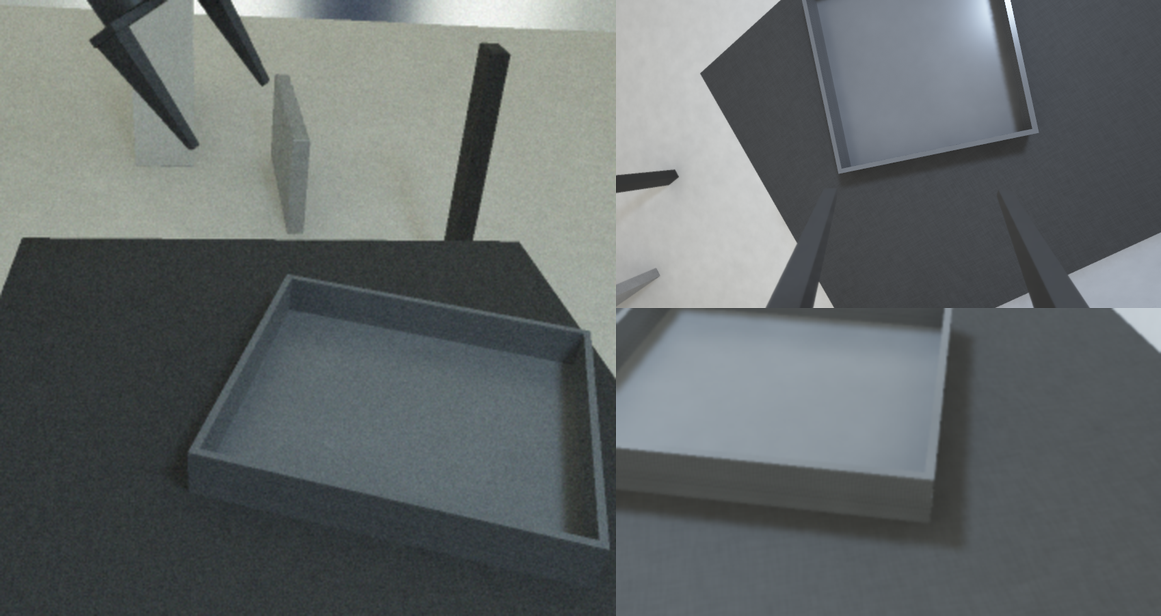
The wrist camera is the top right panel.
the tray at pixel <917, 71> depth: 354 mm
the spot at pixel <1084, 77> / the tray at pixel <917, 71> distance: 199 mm
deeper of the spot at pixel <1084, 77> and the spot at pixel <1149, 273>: the spot at pixel <1149, 273>
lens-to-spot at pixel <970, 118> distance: 340 mm
